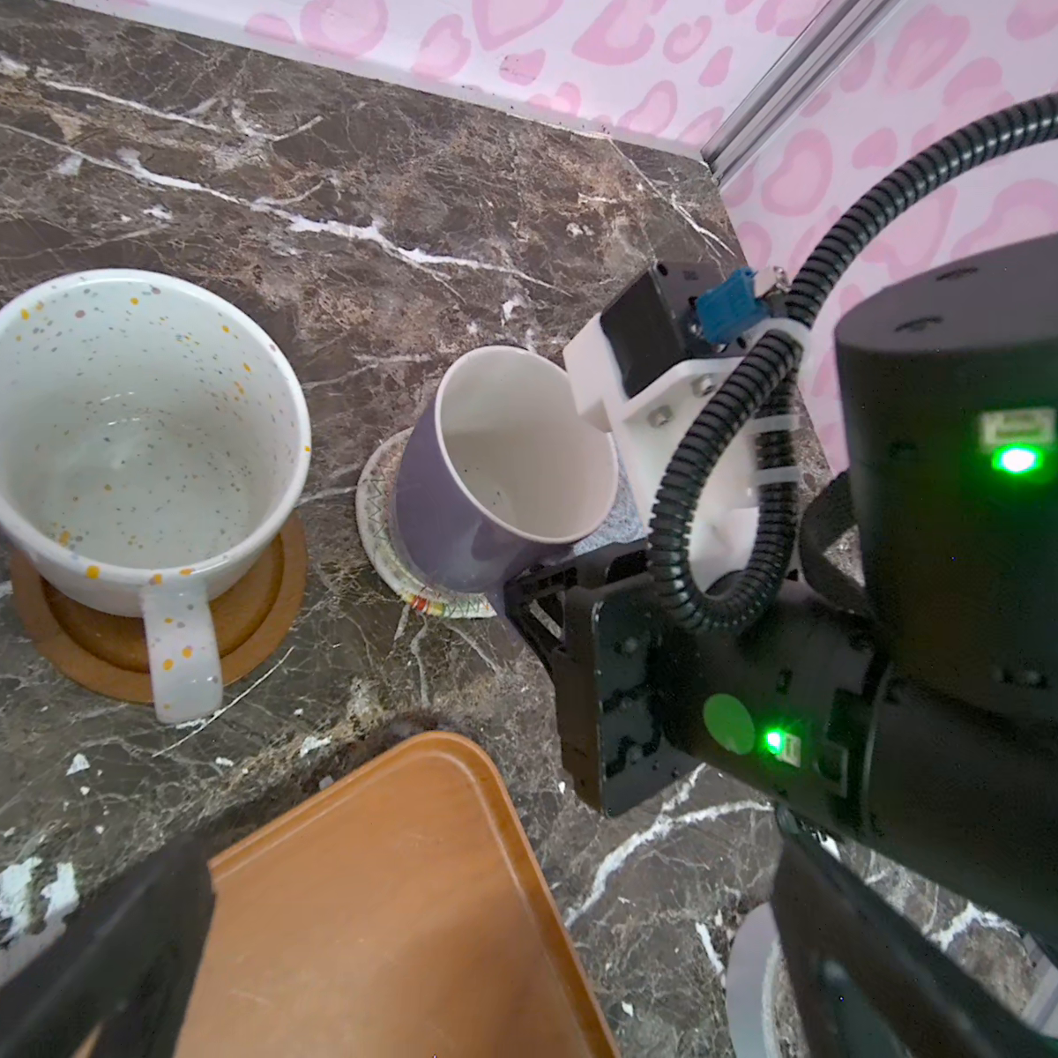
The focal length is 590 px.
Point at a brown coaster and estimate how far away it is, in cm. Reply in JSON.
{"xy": [249, 622], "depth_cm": 25.7}
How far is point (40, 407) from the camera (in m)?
0.196
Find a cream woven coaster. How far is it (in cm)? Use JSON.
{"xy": [382, 512], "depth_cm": 30.4}
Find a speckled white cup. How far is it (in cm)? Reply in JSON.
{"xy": [130, 430], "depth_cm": 24.7}
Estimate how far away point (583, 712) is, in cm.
17.1
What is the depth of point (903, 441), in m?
0.092
